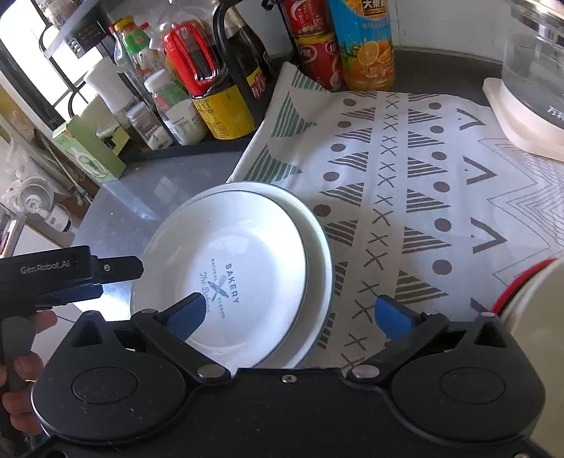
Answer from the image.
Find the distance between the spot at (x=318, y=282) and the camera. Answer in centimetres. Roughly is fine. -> Around 18 centimetres.
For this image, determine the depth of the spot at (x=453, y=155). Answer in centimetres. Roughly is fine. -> Around 25 centimetres.
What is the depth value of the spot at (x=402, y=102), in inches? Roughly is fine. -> Around 12 inches.
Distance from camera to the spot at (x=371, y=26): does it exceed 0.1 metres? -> Yes.
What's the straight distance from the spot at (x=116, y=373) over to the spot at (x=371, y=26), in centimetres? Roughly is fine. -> Around 38 centimetres.
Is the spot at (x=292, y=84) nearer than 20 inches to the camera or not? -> Yes.
